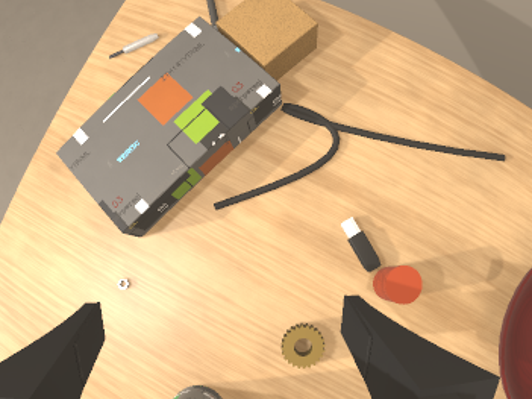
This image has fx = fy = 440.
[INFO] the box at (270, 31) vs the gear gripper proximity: gear
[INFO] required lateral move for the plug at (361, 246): right
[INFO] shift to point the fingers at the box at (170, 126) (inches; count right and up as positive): (-1.7, +2.4)
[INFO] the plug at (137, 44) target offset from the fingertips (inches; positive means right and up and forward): (-3.4, +5.8, +12.6)
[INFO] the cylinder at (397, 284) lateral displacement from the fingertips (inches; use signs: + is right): +5.5
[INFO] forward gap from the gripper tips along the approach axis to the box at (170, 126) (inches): 9.1
